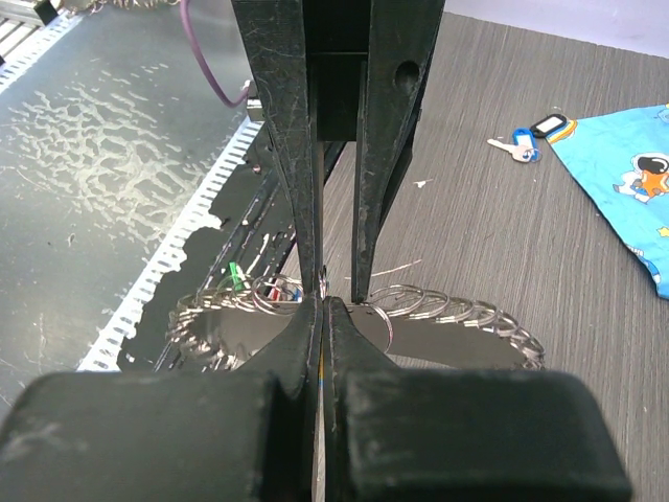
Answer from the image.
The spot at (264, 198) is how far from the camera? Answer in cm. I'd estimate 45.5cm.
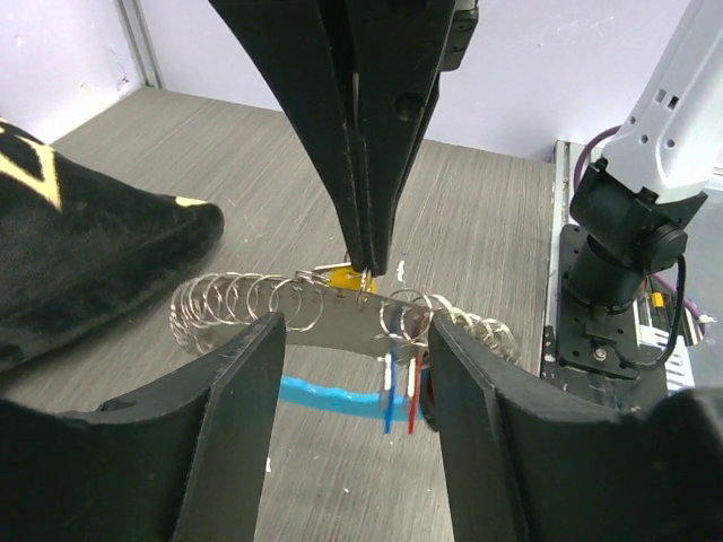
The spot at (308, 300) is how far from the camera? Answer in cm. I'd estimate 18.6cm.
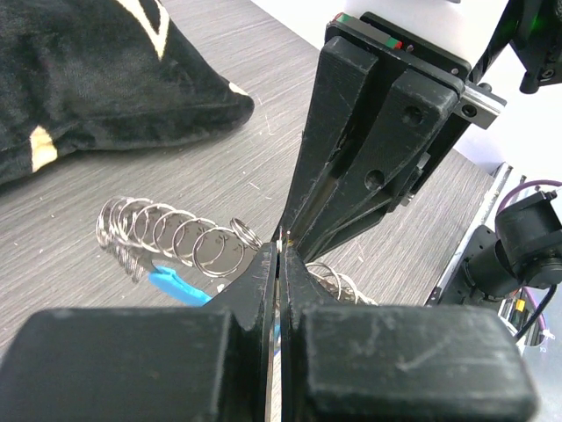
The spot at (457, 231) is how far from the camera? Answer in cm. I'd estimate 52.5cm.
